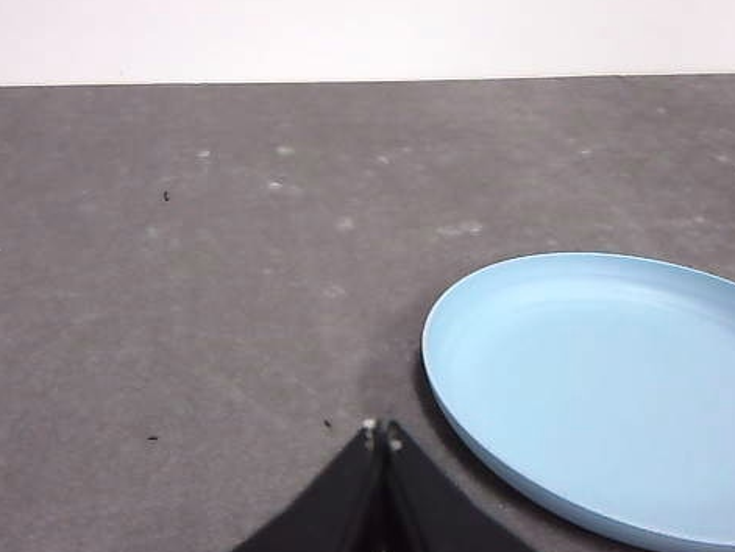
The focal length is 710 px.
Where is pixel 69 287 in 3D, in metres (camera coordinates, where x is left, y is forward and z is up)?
(0.161, 0.387, -0.007)

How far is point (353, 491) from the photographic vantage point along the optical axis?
3.93 inches

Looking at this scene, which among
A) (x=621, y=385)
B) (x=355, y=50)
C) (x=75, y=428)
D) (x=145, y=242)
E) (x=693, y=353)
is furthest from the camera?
(x=355, y=50)

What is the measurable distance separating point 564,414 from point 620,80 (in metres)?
0.61

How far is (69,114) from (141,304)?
32.8cm

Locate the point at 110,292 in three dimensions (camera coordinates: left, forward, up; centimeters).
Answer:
(13.9, 38.6, -0.9)

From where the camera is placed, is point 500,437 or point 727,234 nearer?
point 500,437

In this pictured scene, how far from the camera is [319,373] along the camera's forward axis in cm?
33.3

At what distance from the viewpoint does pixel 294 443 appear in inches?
11.46

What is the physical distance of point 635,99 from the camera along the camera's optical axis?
0.76 m

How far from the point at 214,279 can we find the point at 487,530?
0.33 meters

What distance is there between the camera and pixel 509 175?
22.04 inches

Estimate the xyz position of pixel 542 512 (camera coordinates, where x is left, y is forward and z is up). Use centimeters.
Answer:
(-6.6, 26.5, -9.0)

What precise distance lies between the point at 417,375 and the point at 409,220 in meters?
0.17

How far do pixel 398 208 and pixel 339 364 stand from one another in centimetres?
18.6

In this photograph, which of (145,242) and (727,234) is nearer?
(145,242)

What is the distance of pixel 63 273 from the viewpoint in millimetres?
400

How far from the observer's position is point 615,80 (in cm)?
81.3

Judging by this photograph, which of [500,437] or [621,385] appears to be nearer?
[500,437]

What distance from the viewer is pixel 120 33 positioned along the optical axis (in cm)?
69.6

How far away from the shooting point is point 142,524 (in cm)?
25.3

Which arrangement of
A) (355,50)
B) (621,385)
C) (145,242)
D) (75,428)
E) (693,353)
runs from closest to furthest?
1. (75,428)
2. (621,385)
3. (693,353)
4. (145,242)
5. (355,50)

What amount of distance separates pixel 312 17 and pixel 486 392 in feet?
1.72
